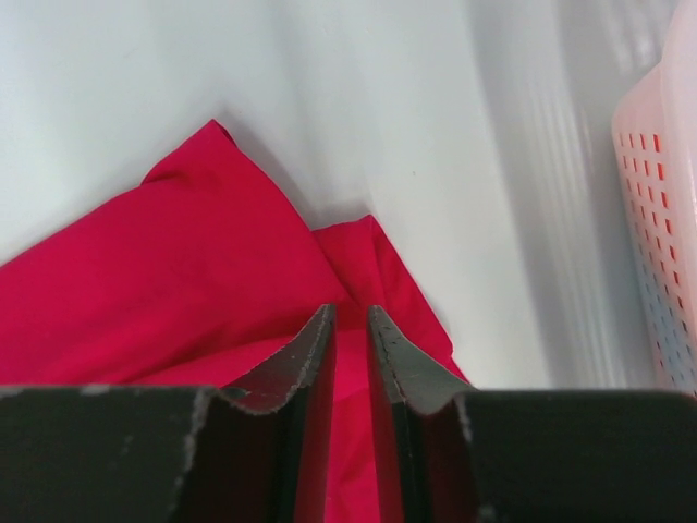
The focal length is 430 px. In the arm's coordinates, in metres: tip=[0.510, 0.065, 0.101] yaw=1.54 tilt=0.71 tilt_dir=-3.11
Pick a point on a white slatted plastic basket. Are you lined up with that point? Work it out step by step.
White slatted plastic basket: at (664, 92)
Spot straight below the gripper: (359, 272)
Gap right in the image ≈ 0.084 m
Gap up in the image ≈ 0.068 m
Image right, in the arm's axes = (cos(yaw), sin(yaw)) = (cos(1.54), sin(1.54)) = (0.031, 1.000)
Image up, in the arm's axes = (-sin(yaw), cos(yaw)) = (-1.000, 0.031)
Move = gap right * image right + gap up * image up = 0.084 * (0.031, 1.000) + 0.068 * (-1.000, 0.031) = (-0.065, 0.086) m
Goal = tip + move = (0.510, 0.065) + (-0.065, 0.086) = (0.445, 0.151) m
Length of the move = sqrt((-0.065)^2 + 0.086^2) = 0.108 m
Lined up (within 0.02 m)? 0.108 >= 0.02, so no
